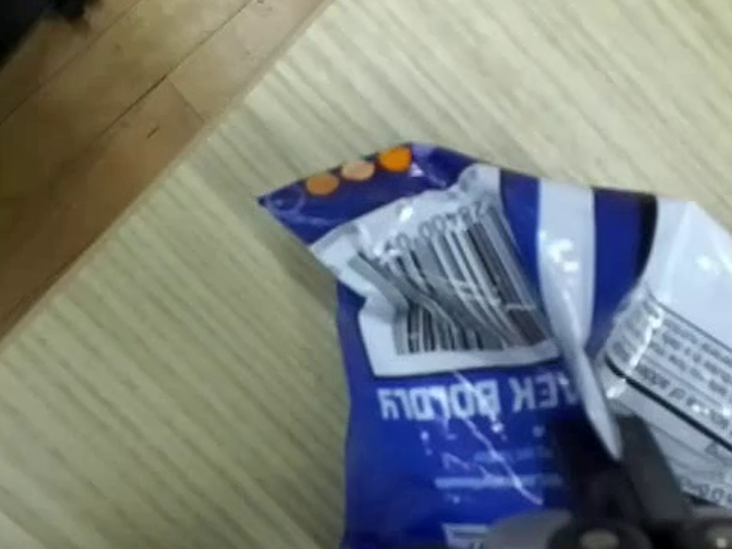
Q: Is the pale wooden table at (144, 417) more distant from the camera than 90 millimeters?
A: Yes.
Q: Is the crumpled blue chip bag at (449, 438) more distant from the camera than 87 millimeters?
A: Yes.
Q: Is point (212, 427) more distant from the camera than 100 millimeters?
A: Yes.
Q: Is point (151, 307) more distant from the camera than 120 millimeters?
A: Yes.
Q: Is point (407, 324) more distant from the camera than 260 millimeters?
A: No.
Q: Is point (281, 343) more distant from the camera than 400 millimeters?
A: No.
